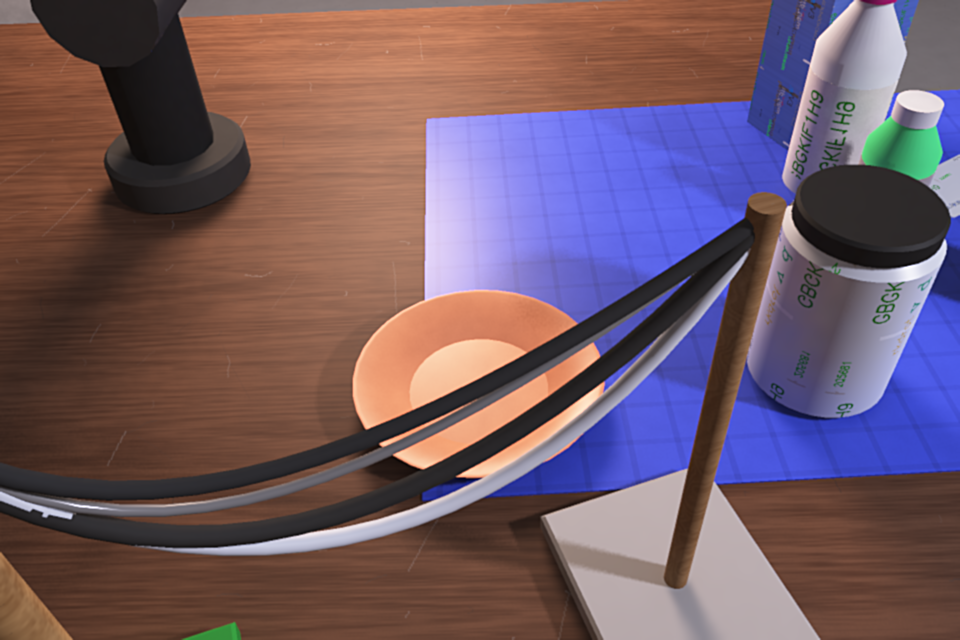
As the crow flies, the plate near 457,356 to the spot at pixel 790,624 is 0.265 m.
From the look of it, the jar near 846,287 is 0.454 m from the camera.
Relative to the spot at pixel 277,495, the spot at pixel 825,159 is further back by 0.384 m.
Relative to the camera, the plate near 457,356 sits at a depth of 0.576 m.
The z-distance from the camera to the spot at pixel 475,10 is 0.991 m.
